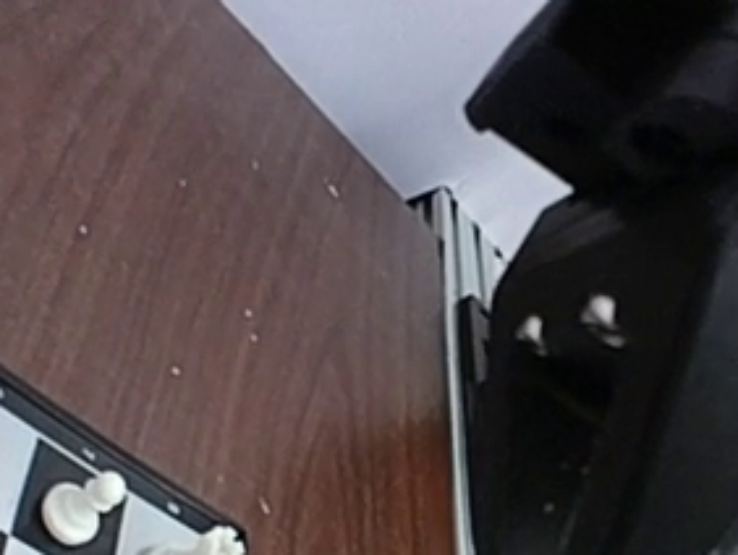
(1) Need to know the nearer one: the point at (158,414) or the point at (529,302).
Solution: the point at (529,302)
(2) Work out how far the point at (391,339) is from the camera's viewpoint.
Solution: 464mm
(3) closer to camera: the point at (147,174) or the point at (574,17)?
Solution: the point at (574,17)
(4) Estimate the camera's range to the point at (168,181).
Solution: 368mm
